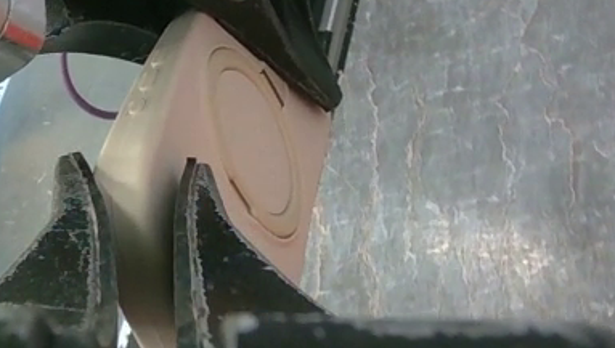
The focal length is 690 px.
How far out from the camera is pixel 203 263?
3.59 inches

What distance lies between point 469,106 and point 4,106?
0.574 metres

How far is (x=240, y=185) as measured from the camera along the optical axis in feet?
0.594

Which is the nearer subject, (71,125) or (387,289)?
(387,289)

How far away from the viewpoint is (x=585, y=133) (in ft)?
1.352

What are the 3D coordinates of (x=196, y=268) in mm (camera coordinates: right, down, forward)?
(-14, 12, 89)

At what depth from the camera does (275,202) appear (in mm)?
198

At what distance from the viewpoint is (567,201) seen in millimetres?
404

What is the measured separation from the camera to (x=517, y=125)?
0.433 meters

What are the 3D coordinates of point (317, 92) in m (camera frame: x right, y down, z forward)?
(0.002, -0.028, 0.238)

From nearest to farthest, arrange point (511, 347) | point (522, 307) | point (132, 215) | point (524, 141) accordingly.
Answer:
point (511, 347)
point (132, 215)
point (522, 307)
point (524, 141)

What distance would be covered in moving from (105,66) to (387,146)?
13.97 inches

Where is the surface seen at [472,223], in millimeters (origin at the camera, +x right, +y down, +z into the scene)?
(91, 27, 428)

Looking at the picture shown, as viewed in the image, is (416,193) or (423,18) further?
(423,18)

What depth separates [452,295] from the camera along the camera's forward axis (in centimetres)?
41.9

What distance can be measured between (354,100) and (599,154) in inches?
6.39

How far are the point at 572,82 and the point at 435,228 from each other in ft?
0.370

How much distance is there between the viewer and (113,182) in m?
0.125

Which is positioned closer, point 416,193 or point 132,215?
point 132,215

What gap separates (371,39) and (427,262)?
0.562 ft

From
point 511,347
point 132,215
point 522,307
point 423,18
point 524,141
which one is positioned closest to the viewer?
point 511,347

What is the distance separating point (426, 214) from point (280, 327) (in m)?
0.415

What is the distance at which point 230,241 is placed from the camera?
101mm
